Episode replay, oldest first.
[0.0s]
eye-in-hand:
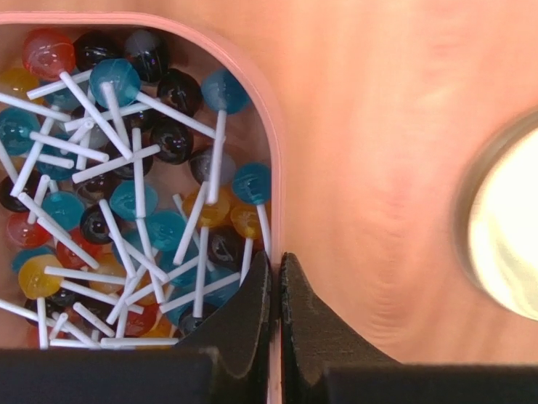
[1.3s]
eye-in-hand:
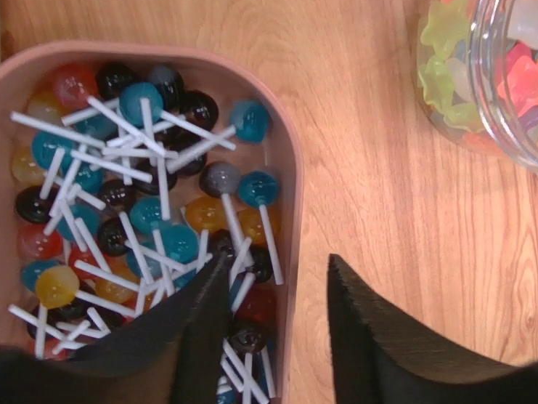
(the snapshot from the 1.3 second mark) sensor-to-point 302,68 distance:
18.2 centimetres
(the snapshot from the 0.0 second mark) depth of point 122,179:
15.5 centimetres
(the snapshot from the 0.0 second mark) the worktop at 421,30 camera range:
15.4 centimetres
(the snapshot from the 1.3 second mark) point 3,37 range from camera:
17.1 centimetres
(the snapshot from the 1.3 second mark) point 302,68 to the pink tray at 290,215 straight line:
5.9 centimetres
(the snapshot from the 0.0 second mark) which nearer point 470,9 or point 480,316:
point 470,9
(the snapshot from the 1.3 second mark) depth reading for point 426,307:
20.9 centimetres
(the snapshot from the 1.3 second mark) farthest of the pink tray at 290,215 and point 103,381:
the pink tray at 290,215
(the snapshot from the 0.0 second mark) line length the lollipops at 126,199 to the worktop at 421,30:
11.1 centimetres
